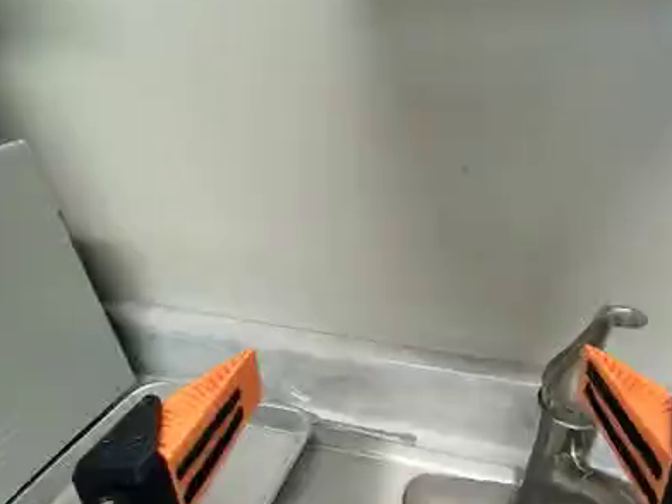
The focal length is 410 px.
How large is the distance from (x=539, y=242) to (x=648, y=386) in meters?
0.227

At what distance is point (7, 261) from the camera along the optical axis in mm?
410

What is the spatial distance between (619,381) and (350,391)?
0.372 m

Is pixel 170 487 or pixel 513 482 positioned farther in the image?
pixel 513 482

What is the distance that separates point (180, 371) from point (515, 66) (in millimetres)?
518

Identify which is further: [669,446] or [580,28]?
[580,28]

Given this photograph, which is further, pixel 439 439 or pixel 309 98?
pixel 439 439

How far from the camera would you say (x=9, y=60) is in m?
0.471

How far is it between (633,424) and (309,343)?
15.49 inches

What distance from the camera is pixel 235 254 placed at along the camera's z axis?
0.481 meters

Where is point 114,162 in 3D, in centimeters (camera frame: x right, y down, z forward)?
(-22.8, -9.3, 48.4)

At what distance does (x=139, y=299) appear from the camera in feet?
1.906

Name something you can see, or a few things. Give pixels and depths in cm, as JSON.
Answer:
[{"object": "faucet", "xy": [552, 462], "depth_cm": 27.5}, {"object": "tray", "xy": [223, 498], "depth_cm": 42.1}]

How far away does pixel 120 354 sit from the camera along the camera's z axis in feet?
1.719

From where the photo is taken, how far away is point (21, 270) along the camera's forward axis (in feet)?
1.382

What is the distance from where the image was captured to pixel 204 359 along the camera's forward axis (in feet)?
1.780

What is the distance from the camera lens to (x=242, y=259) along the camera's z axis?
1.578ft

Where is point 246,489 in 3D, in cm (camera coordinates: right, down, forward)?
(-8.8, 23.9, 42.4)
